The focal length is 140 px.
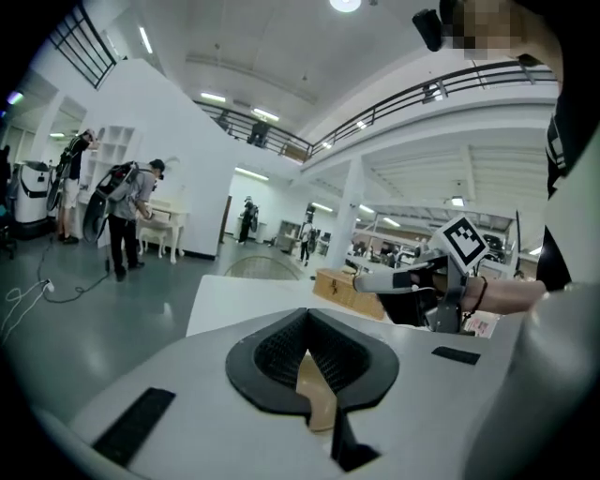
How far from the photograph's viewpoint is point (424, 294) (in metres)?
0.149

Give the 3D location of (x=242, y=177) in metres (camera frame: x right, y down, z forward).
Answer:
(-2.178, -2.128, 4.495)

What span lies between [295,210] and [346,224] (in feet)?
11.887

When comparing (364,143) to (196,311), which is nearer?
(196,311)

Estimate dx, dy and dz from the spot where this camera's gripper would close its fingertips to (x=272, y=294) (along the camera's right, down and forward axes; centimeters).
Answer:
(-12.6, 15.3, 38.1)

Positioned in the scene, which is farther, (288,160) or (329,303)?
(288,160)

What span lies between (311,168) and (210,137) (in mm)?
2522

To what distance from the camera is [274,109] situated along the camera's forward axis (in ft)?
16.696

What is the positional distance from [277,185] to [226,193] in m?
3.057

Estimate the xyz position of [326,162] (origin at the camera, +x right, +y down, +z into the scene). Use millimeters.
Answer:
(494, -1718, 2964)

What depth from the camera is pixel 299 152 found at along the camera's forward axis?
4.371 metres

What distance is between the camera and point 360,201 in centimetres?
215.2

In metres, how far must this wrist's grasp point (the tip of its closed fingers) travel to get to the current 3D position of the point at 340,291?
0.458

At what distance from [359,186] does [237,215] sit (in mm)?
4063

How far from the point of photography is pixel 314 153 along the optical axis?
4.344 meters

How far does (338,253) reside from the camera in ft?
7.154

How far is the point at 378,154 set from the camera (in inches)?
72.88

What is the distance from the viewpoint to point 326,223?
5.404m

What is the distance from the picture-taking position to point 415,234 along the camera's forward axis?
5099 millimetres

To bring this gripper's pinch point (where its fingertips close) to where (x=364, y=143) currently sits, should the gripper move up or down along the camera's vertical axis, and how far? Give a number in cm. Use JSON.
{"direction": "up", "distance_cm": 162.5}

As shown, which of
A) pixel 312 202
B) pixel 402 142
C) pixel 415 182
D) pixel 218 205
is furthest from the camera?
pixel 312 202

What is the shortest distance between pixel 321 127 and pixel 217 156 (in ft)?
15.459

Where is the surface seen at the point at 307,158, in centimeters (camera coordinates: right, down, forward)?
(7.3, -264.5, 434.2)

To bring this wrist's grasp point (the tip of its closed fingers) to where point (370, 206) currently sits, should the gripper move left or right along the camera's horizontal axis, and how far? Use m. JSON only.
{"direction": "right", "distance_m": 1.017}

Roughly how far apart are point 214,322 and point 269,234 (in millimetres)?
5098

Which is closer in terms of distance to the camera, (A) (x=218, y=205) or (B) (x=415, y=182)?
(A) (x=218, y=205)

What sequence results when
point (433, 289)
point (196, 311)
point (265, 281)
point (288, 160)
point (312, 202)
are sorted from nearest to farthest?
point (433, 289) → point (196, 311) → point (265, 281) → point (288, 160) → point (312, 202)
